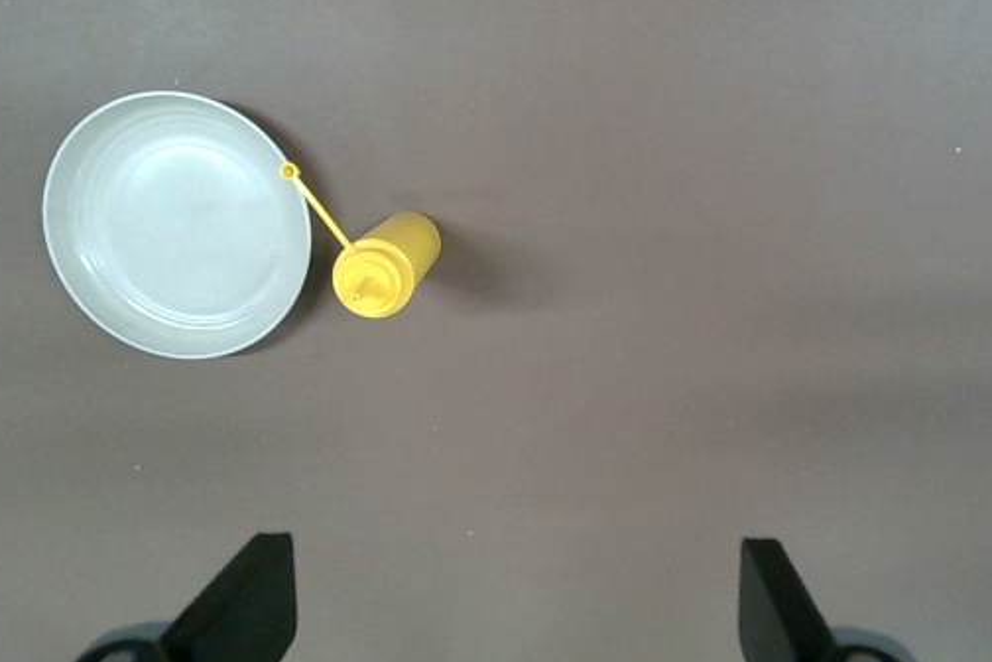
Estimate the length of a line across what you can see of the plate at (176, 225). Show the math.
True size: about 20.0 cm
Opposite edges: (114, 100), (235, 350)
Apparent size = sqrt((235 - 114)^2 + (350 - 100)^2) = 278 px
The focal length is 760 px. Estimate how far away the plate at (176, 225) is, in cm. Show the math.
Depth = focal length * true size / apparent size = 760 * 20.0 / 278 = 54.7 cm
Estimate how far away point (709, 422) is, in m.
0.612
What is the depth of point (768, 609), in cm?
12.5
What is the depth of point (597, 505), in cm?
62.8
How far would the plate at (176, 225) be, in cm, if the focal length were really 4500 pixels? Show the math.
Depth = focal length * true size / apparent size = 4500 * 20.0 / 278 = 323.7 cm
